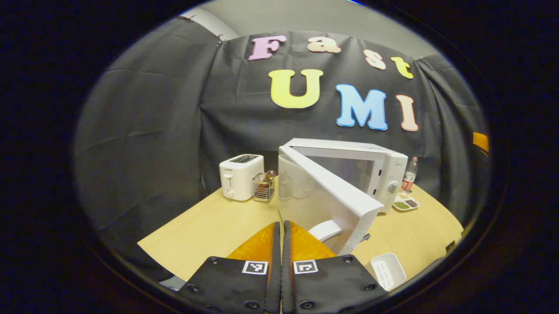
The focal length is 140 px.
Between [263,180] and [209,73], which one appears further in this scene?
[209,73]

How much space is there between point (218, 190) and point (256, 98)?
674mm

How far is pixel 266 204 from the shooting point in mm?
562

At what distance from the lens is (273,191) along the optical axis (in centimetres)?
63.7

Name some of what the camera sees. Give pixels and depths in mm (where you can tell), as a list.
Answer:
- white toaster (240, 176): 533 mm
- wooden table (209, 226): 383 mm
- wire holder (263, 186)
- white microwave (349, 163)
- small white tray (388, 270)

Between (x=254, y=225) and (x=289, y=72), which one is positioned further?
(x=289, y=72)

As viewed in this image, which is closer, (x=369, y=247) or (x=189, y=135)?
(x=369, y=247)

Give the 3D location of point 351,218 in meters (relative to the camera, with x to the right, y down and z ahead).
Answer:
(0.066, 0.062, 0.105)

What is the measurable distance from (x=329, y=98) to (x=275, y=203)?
75.3 cm

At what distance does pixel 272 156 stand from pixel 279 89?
0.501 m

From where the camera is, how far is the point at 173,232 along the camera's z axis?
0.299 metres

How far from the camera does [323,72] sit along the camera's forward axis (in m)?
0.731

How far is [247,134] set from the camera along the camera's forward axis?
87.2cm

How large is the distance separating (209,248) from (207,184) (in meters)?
0.828

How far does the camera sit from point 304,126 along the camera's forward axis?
0.821 m

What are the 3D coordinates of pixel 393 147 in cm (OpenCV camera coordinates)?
(78.9, -9.5, 73.1)

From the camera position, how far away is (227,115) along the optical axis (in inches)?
33.50

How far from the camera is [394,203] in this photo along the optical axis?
46.1 centimetres
